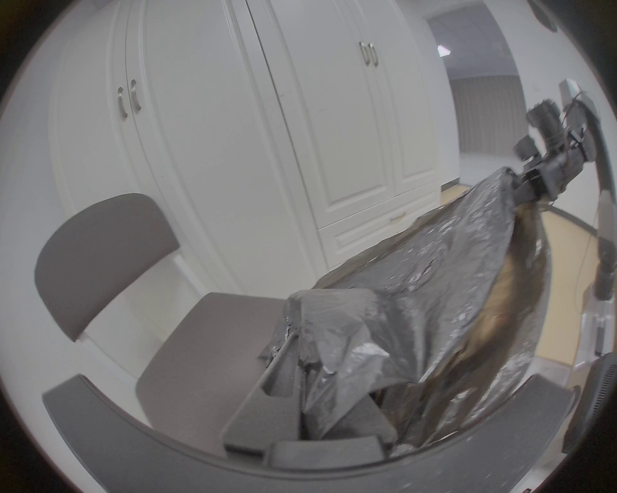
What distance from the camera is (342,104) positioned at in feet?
1.419

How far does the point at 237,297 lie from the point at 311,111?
574 millimetres

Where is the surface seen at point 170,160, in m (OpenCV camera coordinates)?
(-0.368, -0.233, 0.330)

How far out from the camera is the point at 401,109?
505mm

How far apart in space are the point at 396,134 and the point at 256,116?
537mm

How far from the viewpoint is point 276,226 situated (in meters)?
0.523

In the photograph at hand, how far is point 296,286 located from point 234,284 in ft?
0.787

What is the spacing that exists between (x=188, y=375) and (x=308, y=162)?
609 millimetres

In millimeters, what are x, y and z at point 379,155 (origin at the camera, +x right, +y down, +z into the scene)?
(275, -356, 556)

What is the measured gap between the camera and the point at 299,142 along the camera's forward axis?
17.44 inches

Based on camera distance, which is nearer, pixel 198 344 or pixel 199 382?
pixel 199 382

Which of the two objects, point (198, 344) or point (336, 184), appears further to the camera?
point (336, 184)

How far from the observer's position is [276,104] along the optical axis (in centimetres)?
37.3

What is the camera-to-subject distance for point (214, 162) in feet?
1.250

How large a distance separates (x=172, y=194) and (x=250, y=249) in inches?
11.29

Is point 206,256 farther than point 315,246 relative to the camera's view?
No

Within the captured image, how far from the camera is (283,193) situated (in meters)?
0.488

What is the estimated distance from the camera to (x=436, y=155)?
67.0cm

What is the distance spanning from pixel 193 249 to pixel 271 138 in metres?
0.401

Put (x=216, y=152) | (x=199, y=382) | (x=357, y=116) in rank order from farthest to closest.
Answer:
1. (x=357, y=116)
2. (x=216, y=152)
3. (x=199, y=382)

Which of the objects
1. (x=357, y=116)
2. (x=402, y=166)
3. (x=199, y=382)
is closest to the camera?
(x=199, y=382)

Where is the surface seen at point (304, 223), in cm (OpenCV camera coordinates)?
(-1.3, -8.2, 55.6)

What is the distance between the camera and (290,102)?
15.02 inches
